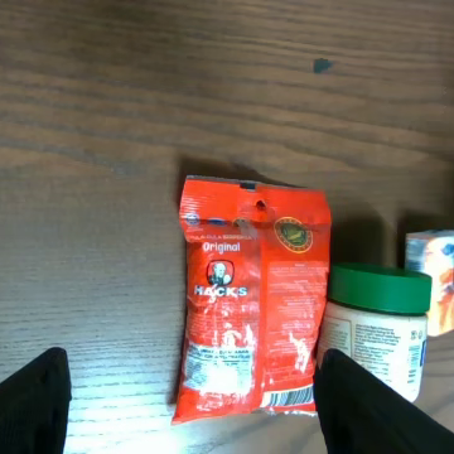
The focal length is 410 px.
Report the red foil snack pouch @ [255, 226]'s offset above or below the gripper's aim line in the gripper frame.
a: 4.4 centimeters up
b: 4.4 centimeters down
b
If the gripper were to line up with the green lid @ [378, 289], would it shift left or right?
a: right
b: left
a
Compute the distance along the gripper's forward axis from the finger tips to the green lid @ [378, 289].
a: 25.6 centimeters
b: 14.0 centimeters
b
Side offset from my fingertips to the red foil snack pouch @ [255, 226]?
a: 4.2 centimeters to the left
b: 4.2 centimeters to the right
b
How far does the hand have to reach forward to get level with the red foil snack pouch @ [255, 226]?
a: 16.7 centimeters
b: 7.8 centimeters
a
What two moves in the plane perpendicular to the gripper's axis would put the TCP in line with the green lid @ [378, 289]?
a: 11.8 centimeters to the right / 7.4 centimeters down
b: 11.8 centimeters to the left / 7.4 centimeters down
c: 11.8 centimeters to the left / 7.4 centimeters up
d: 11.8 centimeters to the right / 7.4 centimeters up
a
